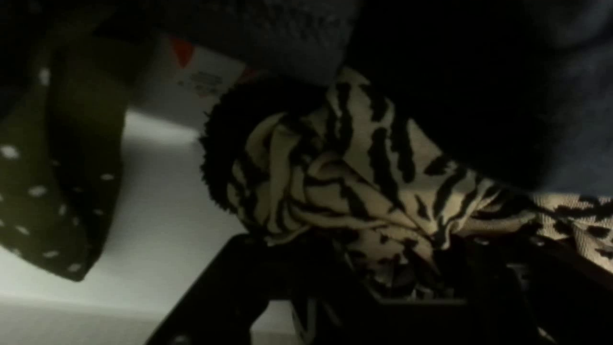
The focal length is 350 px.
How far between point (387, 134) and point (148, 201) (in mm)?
123

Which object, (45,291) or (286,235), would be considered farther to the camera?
(45,291)

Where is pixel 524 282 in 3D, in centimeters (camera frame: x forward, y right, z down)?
(11.3, 7.0, 3.5)

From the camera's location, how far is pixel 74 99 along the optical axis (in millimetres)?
121

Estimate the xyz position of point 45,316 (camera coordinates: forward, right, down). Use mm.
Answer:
(171, -127, 69)

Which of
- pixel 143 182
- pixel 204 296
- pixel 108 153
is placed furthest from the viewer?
pixel 143 182

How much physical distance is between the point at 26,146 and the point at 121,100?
37mm

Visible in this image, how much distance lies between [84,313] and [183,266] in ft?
0.177

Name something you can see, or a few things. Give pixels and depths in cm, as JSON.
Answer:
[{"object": "animal print clothing", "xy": [364, 163], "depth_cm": 9.6}]

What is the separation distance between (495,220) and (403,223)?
0.118 feet

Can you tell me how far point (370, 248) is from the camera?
107 millimetres

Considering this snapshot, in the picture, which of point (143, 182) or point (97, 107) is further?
point (143, 182)

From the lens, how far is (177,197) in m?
0.167

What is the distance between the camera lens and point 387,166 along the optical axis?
0.095 meters

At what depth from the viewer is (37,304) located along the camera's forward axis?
0.174 m

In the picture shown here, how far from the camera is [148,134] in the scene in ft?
0.498

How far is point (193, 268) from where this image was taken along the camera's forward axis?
0.182m

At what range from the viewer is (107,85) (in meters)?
0.122
